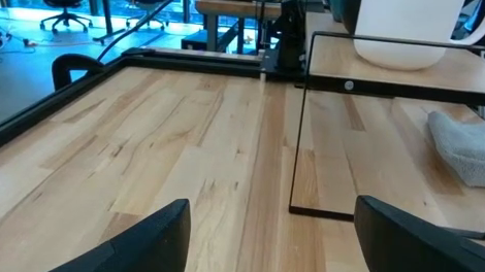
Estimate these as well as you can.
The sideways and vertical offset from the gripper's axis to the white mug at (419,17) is 5.6 inches right and 2.7 inches up.
